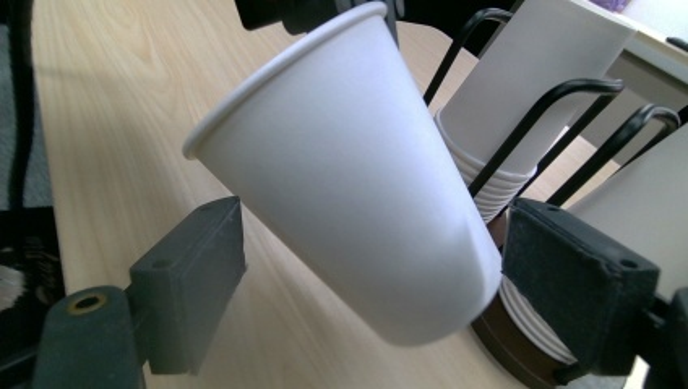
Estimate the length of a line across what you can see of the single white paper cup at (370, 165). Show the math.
True span ≈ 8.1 cm
Endpoints: (268, 63), (494, 289)
Span in pixels = √((494 - 268)² + (289 - 63)²) = 320 px
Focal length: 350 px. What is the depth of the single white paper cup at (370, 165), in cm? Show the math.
Distance = focal length × true span / span in pixels = 350 × 8.1 / 320 = 8.9 cm
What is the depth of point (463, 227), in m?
0.10
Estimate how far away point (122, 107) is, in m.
0.23
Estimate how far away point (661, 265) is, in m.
0.15
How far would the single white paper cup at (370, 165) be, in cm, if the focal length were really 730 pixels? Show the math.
Distance = focal length × true span / span in pixels = 730 × 8.1 / 320 = 18.5 cm
